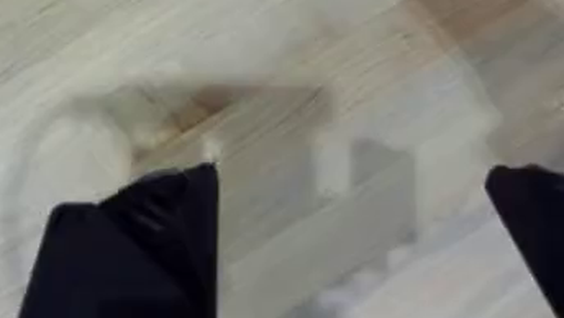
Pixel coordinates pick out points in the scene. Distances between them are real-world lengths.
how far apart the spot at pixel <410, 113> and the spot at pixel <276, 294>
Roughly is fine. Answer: about 153mm
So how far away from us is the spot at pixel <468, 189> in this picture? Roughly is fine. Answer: about 427mm
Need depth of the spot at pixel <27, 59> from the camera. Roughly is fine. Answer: about 380mm
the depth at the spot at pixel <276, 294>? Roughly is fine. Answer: about 407mm
